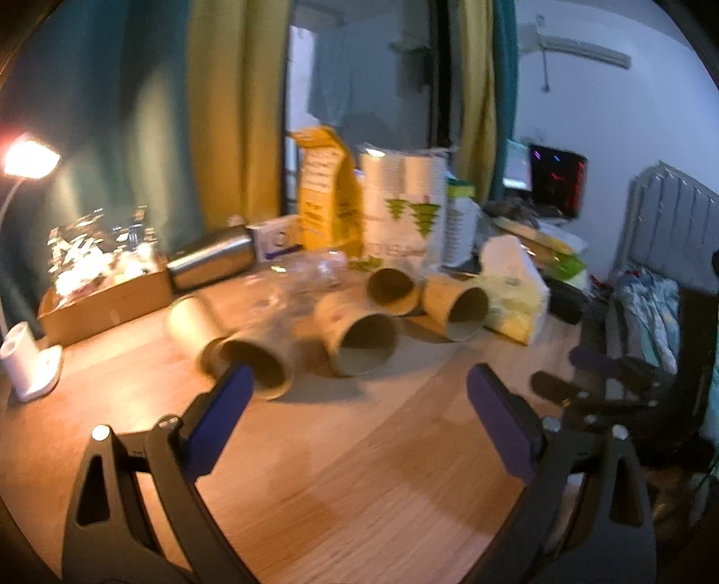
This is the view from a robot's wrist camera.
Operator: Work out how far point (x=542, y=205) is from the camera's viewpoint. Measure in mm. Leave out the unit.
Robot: 1478
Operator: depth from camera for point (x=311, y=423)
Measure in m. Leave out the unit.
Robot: 0.223
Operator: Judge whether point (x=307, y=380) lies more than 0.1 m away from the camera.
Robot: Yes.
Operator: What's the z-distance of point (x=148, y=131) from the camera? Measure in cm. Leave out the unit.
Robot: 28.7
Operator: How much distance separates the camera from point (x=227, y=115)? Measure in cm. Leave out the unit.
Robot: 36.0
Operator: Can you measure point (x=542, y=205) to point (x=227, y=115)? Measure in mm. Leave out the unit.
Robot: 1847
